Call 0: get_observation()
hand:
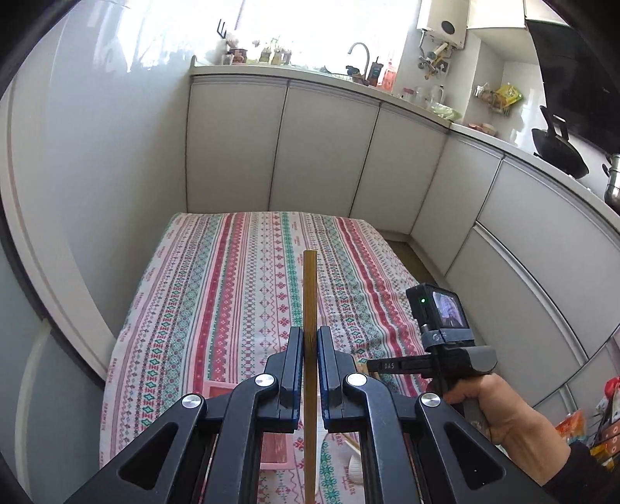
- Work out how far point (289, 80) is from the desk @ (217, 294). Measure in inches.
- Around 33.9 inches
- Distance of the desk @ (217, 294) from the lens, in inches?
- Around 15.5 inches
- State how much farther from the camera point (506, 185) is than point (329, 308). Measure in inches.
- Around 8.1 inches
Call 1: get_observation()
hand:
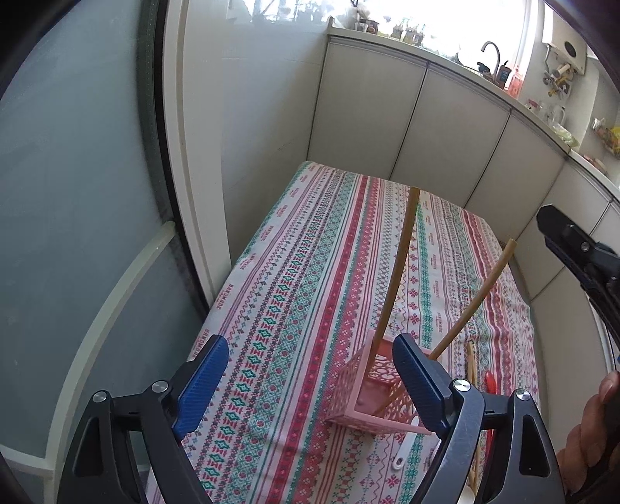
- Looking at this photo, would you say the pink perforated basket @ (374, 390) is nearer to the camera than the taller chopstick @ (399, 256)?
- No
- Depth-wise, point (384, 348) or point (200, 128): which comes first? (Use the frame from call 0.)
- Point (384, 348)
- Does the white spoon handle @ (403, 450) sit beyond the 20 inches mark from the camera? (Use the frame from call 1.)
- No
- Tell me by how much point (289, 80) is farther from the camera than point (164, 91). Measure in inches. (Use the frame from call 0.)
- Around 9.4 inches
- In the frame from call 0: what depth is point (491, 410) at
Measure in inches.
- Around 6.0 inches
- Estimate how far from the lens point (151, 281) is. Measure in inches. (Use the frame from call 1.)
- Around 7.7 inches
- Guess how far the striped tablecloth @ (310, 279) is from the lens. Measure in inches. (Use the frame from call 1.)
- Around 13.6 inches
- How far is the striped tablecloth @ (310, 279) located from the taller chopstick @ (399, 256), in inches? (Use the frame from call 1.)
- Around 7.6 inches
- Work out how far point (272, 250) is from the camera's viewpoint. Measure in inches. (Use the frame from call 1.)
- Around 14.5 inches
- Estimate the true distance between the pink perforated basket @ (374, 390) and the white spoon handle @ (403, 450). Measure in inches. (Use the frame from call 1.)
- Around 3.4 inches
